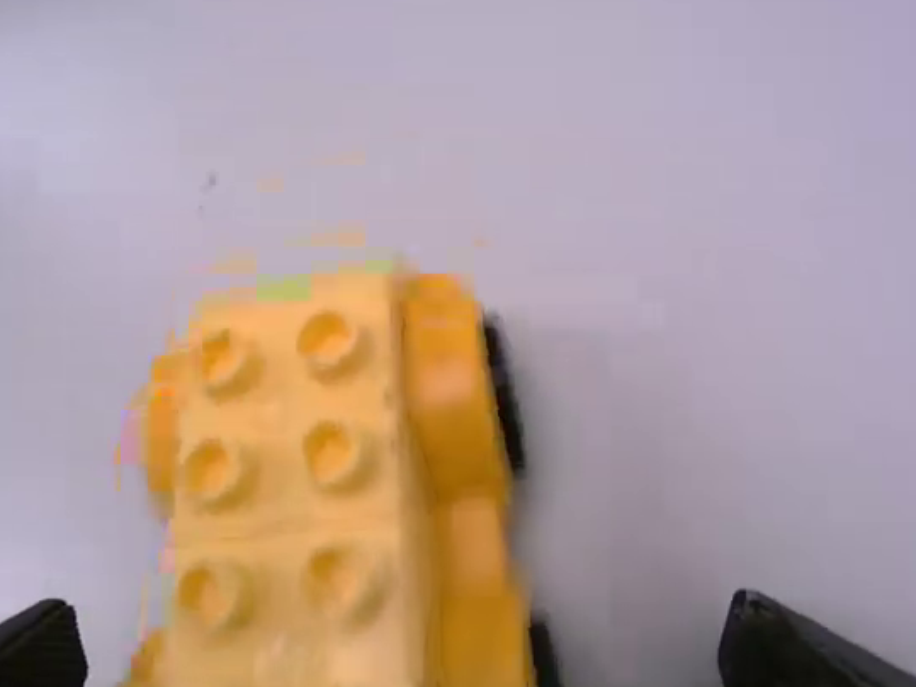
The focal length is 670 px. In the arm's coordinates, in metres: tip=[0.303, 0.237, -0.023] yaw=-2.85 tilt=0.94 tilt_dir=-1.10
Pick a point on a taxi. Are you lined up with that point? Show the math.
Taxi: at (299, 538)
Going straight down, the gripper lands at: (399, 635)
Offset right in the picture ≈ -0.007 m
Offset up in the picture ≈ 0.009 m
Picture right, in the arm's axes = (cos(yaw), sin(yaw)) = (cos(-2.85), sin(-2.85)) = (-0.958, -0.287)
Picture up, in the arm's axes = (-sin(yaw), cos(yaw)) = (0.287, -0.958)
Move = offset right × picture right + offset up × picture up = -0.007 × (-0.958, -0.287) + 0.009 × (0.287, -0.958) = (0.009, -0.007) m
Goal = tip + move = (0.303, 0.237) + (0.009, -0.007) = (0.312, 0.230) m
Length of the move = √(0.009² + (-0.007)²) = 0.011 m
Lined up (within 0.02 m)? 0.011 < 0.02, so yes
